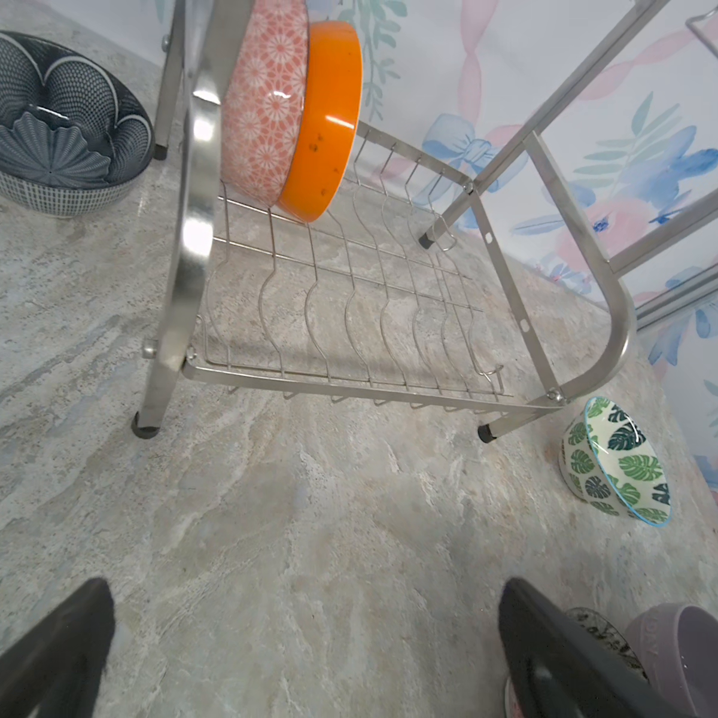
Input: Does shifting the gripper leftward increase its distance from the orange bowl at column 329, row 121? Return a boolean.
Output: true
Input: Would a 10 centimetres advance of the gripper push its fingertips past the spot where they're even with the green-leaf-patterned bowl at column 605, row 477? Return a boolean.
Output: false
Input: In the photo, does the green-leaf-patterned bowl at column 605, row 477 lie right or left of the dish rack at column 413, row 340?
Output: right
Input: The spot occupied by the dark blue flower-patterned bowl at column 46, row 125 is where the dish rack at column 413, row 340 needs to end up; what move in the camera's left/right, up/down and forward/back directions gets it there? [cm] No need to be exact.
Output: 28 centimetres left, 13 centimetres up and 13 centimetres back
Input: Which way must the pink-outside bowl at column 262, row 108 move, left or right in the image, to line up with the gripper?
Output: right
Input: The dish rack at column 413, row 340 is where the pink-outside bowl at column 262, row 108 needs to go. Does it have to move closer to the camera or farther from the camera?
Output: farther
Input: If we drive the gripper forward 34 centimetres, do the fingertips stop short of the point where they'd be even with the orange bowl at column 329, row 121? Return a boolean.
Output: false
